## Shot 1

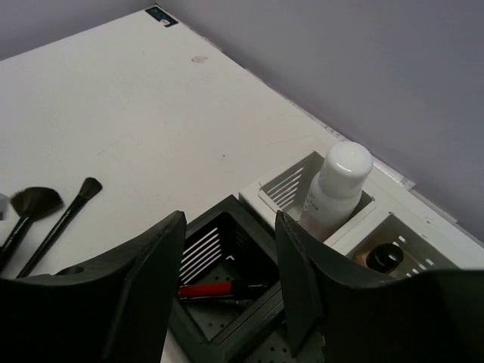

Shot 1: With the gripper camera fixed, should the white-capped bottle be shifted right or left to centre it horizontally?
Left.
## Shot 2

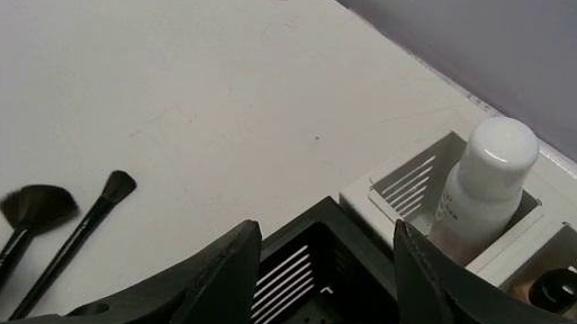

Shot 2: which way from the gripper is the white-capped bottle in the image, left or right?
Right.
